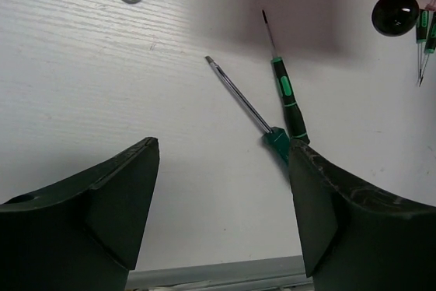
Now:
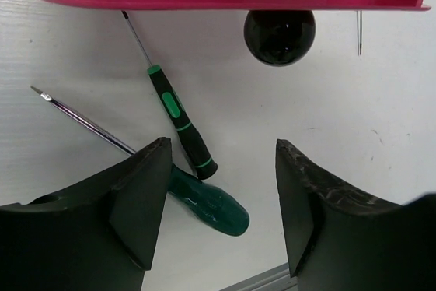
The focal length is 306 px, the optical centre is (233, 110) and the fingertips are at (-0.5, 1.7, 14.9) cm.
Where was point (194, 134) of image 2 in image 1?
[297, 112]
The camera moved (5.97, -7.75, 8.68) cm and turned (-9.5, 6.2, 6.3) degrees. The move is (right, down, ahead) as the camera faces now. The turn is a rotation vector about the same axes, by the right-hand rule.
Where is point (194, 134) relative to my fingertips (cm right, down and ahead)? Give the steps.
In image 1: (297, 112)
Lens distortion: small
With the camera's turn undone = (297, 112) rotated by (9.5, -6.2, -6.3) degrees = (261, 56)
Shift in y = 56 - 134 = -78 px
Pixels from centre = 56 - 110 = -54 px
Depth = (focal length * move down - pixels from centre * move ahead) / shift = (306 * (-7.75) - (-54) * 8.68) / (-78) = (-2371.5 - (-468.72)) / (-78) = -1902.78 / (-78) = 24.4 cm
Right of the camera = (x - centre x) * depth / focal length = (194 - 233) * 24.4 / 306 = -3.1 cm
Down from the camera = (y - centre y) * depth / focal length = (134 - 110) * 24.4 / 306 = 1.9 cm
From the fingertips = (right, down, depth) - fingertips = (-3.1, 1.9, 24.4) - (-0.5, 1.7, 14.9) = (-2.6, 0.2, 9.5) cm
If I closed now, would that point be between the fingertips? no
